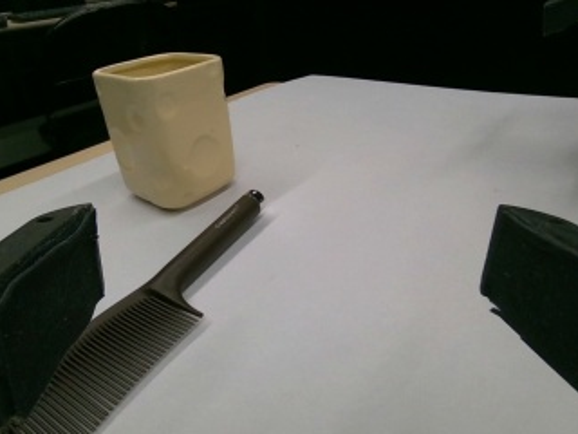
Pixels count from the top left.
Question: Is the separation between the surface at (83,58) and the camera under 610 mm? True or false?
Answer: false

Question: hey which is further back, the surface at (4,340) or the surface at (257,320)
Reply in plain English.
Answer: Comparing the surface at (257,320) and the surface at (4,340), the more distant object is the surface at (257,320).

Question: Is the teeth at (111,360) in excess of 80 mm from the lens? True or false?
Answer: true

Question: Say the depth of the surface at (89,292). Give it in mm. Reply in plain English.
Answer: The surface at (89,292) appears at a camera distance of 82 mm.

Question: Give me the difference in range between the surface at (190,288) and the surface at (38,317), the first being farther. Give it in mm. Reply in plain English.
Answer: Subtracting the depth of the surface at (38,317) from that of the surface at (190,288) gives 176 mm.

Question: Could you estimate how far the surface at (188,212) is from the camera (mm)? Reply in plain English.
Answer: From where the picture was taken, the surface at (188,212) is about 320 mm away.

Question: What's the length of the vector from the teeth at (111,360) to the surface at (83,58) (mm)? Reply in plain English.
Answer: The real-world distance between the teeth at (111,360) and the surface at (83,58) is approximately 1088 mm.

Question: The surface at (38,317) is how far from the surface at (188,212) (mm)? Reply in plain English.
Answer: The vector from the surface at (188,212) to the surface at (38,317) has a length of 258 mm.

